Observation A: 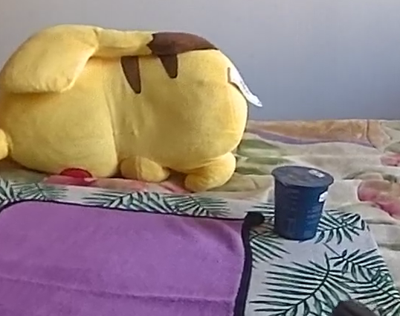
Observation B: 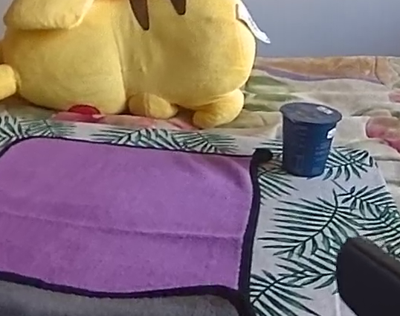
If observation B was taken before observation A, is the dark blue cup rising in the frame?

no

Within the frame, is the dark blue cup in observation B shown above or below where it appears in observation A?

above

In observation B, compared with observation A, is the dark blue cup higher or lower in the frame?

higher

